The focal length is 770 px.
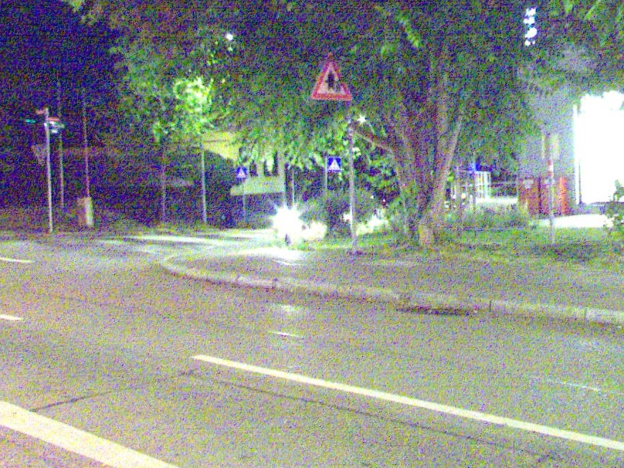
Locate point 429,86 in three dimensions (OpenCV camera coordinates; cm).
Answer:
(205, -248, 1313)

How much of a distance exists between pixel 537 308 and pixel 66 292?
21.0ft

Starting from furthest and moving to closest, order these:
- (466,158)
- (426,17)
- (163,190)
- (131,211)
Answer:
(131,211) > (163,190) > (466,158) > (426,17)

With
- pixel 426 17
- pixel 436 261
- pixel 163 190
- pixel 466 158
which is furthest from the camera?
pixel 163 190

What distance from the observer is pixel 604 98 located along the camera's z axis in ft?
40.5

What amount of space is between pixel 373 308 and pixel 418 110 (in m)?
4.77

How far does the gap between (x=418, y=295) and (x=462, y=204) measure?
27.6ft

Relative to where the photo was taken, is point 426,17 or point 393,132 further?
point 393,132

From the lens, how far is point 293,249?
14.5 m

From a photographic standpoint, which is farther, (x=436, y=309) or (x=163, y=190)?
(x=163, y=190)

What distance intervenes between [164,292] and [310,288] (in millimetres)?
2055

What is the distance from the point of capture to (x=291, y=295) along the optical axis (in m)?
10.1

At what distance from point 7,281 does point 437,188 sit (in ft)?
22.7

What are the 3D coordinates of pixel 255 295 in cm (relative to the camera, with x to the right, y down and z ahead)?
(-71, 76, 1007)

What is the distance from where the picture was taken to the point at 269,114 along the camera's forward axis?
1449 cm

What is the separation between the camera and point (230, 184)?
40.0 meters

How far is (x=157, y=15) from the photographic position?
11.6 meters

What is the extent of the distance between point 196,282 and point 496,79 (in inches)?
209

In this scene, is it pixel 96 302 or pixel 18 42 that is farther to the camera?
pixel 18 42

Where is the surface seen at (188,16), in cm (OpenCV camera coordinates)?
(-194, -334, 1213)

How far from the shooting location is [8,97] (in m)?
31.7

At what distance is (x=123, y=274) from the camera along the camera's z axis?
13013mm

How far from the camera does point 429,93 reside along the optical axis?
1312cm
